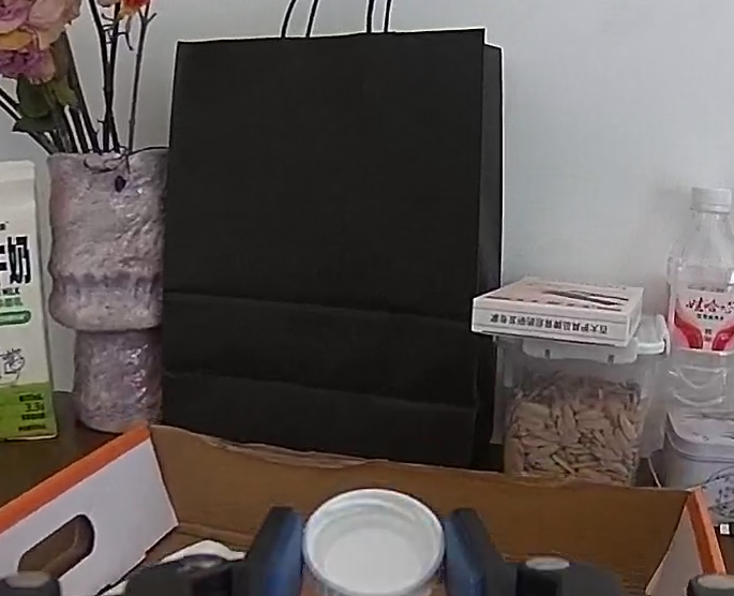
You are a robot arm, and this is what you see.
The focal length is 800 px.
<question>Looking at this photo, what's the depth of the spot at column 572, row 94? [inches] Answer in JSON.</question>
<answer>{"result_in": 24.2}</answer>
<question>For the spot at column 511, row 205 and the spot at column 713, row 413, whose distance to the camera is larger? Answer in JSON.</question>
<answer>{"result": "spot at column 511, row 205"}</answer>
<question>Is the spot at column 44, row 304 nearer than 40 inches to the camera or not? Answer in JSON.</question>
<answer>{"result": true}</answer>
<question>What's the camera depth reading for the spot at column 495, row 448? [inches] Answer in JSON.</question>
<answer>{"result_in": 23.3}</answer>
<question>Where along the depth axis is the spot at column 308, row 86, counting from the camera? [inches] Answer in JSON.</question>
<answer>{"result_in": 22.5}</answer>
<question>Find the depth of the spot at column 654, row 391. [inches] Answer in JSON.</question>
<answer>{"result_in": 22.8}</answer>
